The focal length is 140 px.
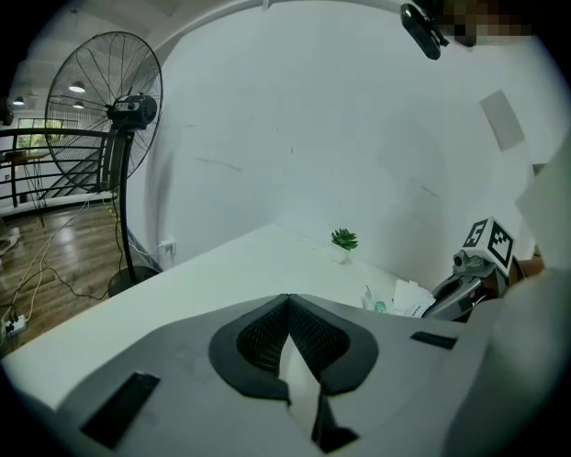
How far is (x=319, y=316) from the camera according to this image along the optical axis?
2.67 inches

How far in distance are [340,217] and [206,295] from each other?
394mm

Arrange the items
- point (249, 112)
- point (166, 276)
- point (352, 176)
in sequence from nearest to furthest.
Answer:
point (166, 276) < point (352, 176) < point (249, 112)

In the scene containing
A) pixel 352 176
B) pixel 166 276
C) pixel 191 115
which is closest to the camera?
pixel 166 276

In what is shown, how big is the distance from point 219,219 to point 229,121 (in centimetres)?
40.5

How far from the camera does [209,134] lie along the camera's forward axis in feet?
1.59

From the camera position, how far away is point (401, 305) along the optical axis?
169 millimetres

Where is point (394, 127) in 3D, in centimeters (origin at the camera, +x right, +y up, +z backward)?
(33.9, 31.7, -30.7)

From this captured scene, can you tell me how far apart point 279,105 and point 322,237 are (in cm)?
48.1

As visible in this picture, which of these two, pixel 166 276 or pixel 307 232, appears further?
pixel 307 232

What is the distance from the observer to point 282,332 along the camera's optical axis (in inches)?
3.34

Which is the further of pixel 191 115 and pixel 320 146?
pixel 191 115

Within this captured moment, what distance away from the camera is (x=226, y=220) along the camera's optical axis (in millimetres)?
529

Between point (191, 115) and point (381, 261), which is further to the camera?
point (191, 115)

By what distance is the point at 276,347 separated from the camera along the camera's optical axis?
77 millimetres

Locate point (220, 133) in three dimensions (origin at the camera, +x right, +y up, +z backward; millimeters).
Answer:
(-264, 388, -470)

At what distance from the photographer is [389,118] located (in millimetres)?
304

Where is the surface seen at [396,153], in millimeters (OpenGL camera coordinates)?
(337, 228, -325)

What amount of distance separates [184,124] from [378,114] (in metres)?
0.86

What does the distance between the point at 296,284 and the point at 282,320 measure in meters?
0.13

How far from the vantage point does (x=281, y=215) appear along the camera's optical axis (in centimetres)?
46.2

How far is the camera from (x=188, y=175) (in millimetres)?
552

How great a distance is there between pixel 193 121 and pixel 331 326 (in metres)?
0.86
